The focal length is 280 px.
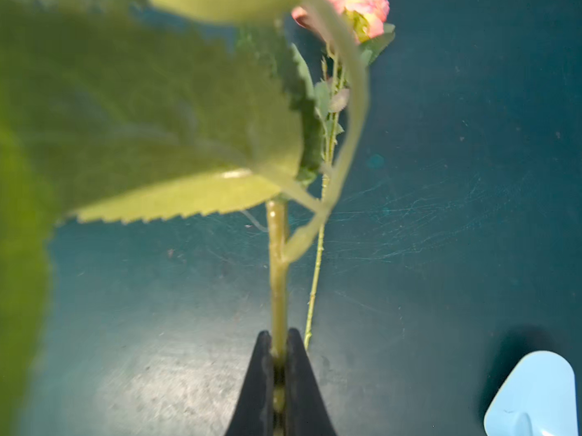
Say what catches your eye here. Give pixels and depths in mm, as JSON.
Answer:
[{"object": "blue trowel", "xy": [533, 404], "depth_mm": 270}]

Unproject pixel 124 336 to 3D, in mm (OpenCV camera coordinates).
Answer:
(-191, 126, 313)

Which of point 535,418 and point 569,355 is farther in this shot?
point 569,355

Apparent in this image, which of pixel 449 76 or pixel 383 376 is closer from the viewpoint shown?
pixel 383 376

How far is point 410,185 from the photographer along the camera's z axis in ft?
1.043

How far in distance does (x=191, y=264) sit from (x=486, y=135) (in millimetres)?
361

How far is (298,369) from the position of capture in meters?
0.078

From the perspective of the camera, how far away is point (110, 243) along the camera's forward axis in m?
0.327

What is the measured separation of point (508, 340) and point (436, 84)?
0.866 feet

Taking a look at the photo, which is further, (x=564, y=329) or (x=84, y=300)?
(x=84, y=300)

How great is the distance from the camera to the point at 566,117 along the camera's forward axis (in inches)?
12.60

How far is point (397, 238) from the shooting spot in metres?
0.311

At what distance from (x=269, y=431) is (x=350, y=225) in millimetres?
264

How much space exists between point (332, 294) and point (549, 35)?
37.8 centimetres

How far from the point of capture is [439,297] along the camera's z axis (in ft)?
0.991

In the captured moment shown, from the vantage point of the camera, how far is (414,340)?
29.8 centimetres

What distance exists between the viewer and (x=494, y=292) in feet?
0.986

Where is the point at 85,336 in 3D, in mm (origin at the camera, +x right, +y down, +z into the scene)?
(-240, 128, 315)
